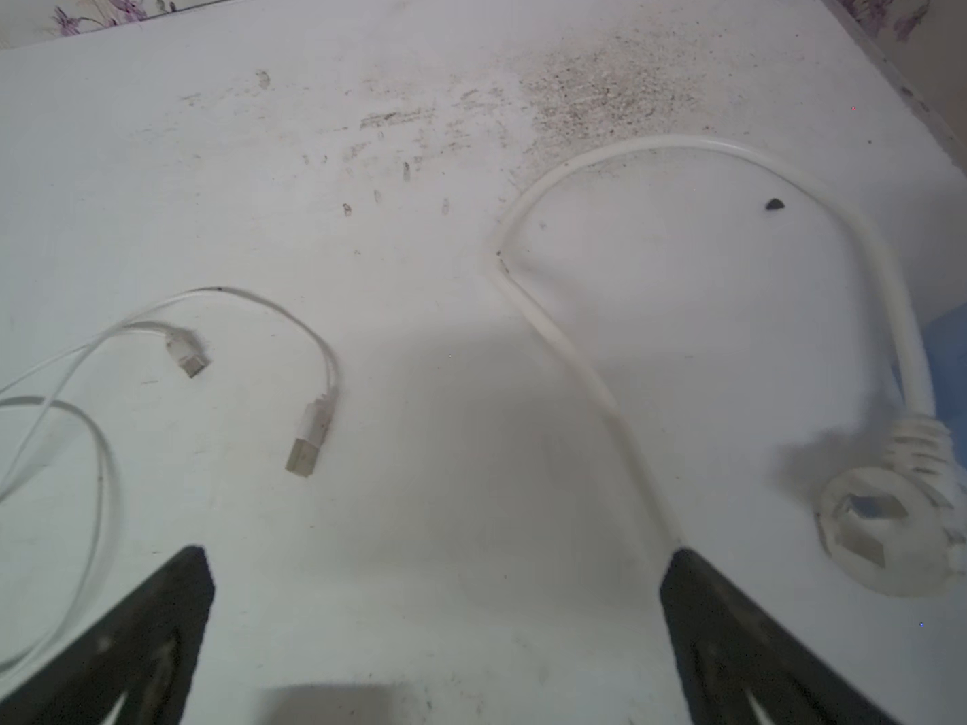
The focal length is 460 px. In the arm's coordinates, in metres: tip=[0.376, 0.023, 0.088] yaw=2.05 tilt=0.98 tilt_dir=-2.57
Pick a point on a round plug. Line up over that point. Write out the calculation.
Round plug: pixel (893, 530)
Going straight down, the gripper lands at: (453, 582)
Error right in the image ≈ 0.134 m
Error up in the image ≈ 0.014 m
Image right, in the arm's axes = (cos(yaw), sin(yaw)) = (cos(2.05), sin(2.05)) = (-0.461, 0.887)
Image up, in the arm's axes = (-sin(yaw), cos(yaw)) = (-0.887, -0.461)
Move = error right · image right + error up · image up = 0.134 · (-0.461, 0.887) + 0.014 · (-0.887, -0.461) = (-0.074, 0.112) m
Target = tip + move = (0.376, 0.023) + (-0.074, 0.112) = (0.302, 0.135) m
Distance to move = √((-0.074)² + 0.112²) = 0.134 m
Lined up to begin with (within 0.02 m)? 0.134 ≥ 0.02, so no
